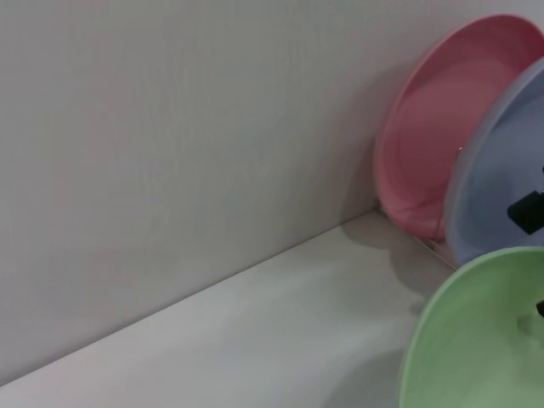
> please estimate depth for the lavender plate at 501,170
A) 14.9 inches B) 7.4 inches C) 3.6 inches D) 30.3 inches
A) 14.9 inches
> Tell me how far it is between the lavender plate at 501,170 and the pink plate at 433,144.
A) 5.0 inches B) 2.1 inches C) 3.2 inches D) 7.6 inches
C) 3.2 inches
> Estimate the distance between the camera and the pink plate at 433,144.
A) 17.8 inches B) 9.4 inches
A) 17.8 inches
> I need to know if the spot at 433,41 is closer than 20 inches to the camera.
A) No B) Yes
B) Yes
